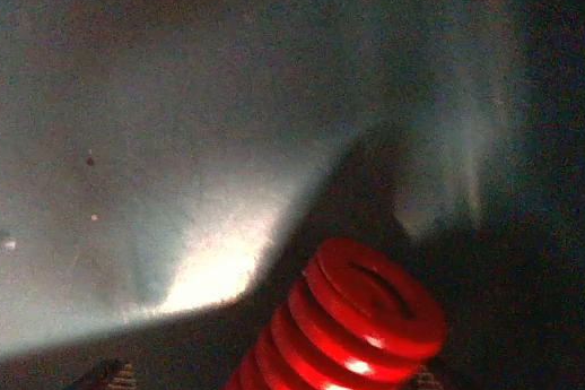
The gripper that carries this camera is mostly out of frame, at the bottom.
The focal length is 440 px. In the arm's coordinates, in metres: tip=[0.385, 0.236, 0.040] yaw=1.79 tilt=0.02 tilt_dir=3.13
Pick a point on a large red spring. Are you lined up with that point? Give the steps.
Large red spring: pixel (326, 363)
Going straight down, the gripper lands at: (272, 378)
Gap right in the image ≈ 0.011 m
Gap up in the image ≈ 0.012 m
Image right, in the arm's axes = (cos(yaw), sin(yaw)) = (cos(1.79), sin(1.79)) = (-0.217, 0.976)
Image up, in the arm's axes = (-sin(yaw), cos(yaw)) = (-0.976, -0.217)
Move = gap right · image right + gap up · image up = 0.011 · (-0.217, 0.976) + 0.012 · (-0.976, -0.217) = (-0.014, 0.008) m
Goal = tip + move = (0.385, 0.236) + (-0.014, 0.008) = (0.371, 0.244) m
Distance to move = √((-0.014)² + 0.008²) = 0.016 m
Lined up (within 0.02 m)? 0.016 < 0.02, so yes
